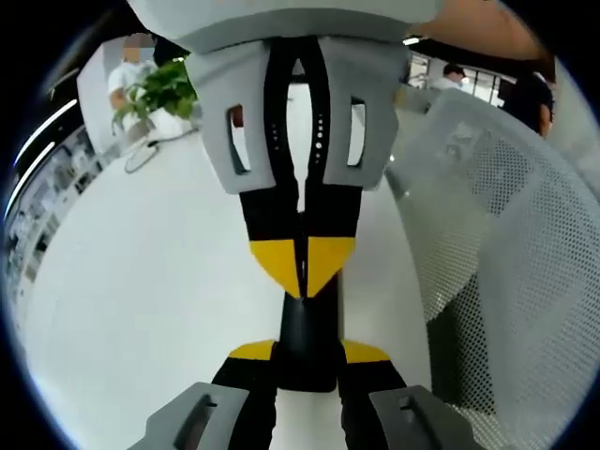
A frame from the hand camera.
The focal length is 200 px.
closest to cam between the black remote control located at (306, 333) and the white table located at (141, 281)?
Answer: the black remote control
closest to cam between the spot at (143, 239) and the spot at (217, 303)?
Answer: the spot at (217, 303)
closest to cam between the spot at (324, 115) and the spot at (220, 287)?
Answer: the spot at (324, 115)
